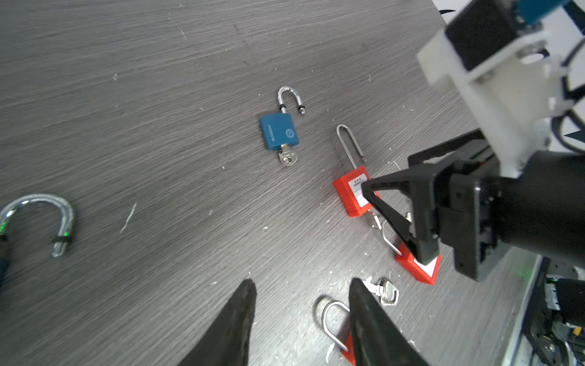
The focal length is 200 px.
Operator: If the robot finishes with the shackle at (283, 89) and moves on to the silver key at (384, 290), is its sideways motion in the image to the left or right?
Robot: right
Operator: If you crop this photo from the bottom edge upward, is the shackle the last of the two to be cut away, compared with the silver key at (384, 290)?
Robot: yes
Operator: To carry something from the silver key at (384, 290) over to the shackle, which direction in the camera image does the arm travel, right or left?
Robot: left
